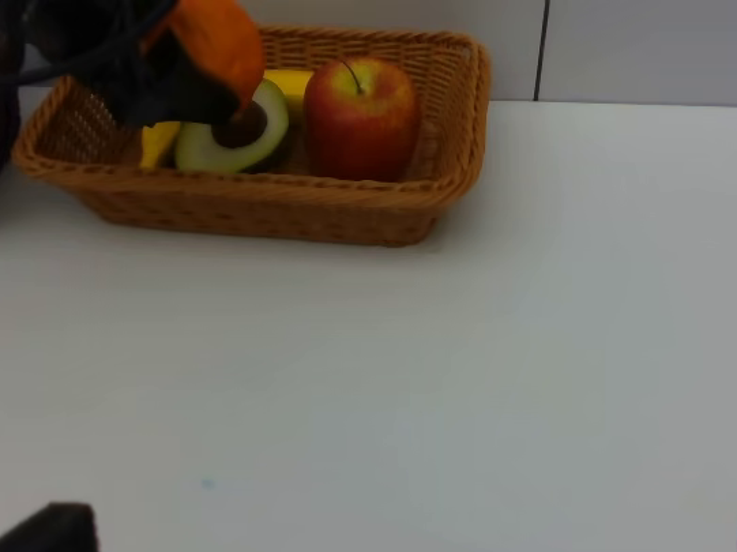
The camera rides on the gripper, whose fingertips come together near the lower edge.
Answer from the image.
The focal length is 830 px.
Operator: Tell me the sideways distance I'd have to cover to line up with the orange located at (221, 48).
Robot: 9.3cm left
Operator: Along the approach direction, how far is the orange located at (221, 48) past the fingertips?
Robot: 40.9cm
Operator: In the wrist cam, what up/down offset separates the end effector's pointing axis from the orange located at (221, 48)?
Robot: 3.7cm up
